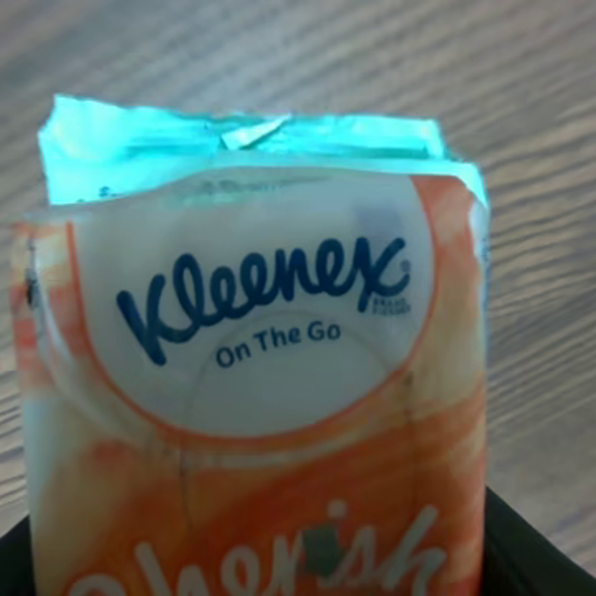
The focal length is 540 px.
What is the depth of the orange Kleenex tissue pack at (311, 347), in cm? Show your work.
Real size ≈ 5.4 cm
Edge pixels: (15, 345), (483, 349)
Size in pixels = sqrt((483 - 15)^2 + (349 - 345)^2) = 468 px
Distance = focal length * real size / size in pixels = 540 * 5.4 / 468 = 6.2 cm
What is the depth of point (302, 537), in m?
0.061
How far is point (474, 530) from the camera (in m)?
0.065
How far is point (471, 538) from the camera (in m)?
0.065
